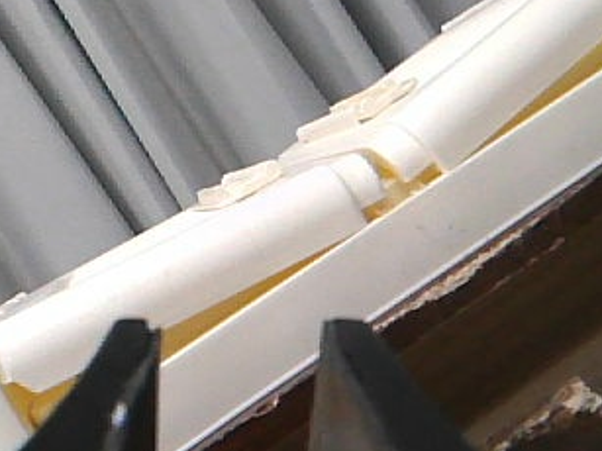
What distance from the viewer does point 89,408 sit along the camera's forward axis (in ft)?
0.302

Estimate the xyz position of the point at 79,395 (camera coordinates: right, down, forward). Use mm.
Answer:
(-21, 16, 92)

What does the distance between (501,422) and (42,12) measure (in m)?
0.583

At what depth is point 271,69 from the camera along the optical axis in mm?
882

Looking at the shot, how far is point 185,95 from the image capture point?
90.0cm

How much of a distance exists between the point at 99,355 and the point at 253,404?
22.5 centimetres

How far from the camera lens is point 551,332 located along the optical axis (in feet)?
1.428

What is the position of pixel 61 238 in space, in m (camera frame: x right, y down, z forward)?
(-0.212, 0.012, 0.853)

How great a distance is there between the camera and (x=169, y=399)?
317 millimetres

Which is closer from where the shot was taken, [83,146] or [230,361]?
[230,361]

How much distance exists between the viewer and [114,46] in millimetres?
854

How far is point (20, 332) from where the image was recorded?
314 mm

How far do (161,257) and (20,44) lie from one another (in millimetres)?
574

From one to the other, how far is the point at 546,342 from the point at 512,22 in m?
0.147

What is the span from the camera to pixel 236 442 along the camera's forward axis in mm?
314

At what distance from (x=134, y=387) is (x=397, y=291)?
24.1 centimetres

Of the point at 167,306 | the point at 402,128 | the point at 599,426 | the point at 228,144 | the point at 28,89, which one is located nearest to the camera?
the point at 599,426

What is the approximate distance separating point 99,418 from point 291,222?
241mm

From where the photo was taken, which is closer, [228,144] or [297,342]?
[297,342]

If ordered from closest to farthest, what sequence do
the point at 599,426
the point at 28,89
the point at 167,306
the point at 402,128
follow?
the point at 599,426
the point at 167,306
the point at 402,128
the point at 28,89

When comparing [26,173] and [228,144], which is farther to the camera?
[228,144]

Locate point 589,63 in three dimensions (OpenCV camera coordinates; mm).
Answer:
(105, -59, 357)

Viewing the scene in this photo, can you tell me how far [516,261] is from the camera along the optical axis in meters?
0.337
